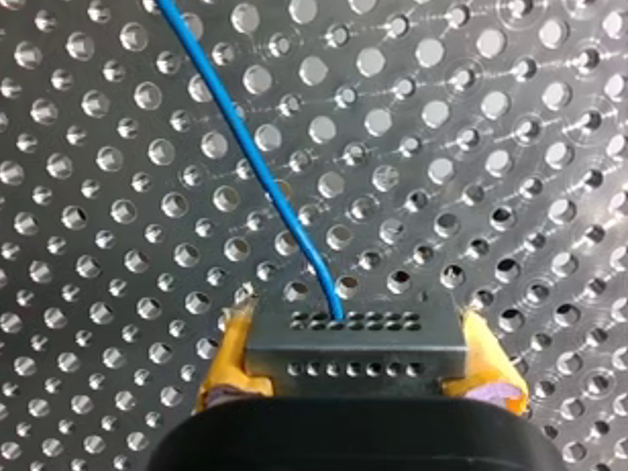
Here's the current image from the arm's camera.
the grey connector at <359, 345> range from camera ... 114 millimetres
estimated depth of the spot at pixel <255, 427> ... 82 millimetres
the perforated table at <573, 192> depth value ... 213 millimetres
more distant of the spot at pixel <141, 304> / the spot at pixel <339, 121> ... the spot at pixel <141, 304>
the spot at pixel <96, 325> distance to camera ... 254 millimetres
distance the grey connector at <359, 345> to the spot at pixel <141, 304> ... 156 millimetres
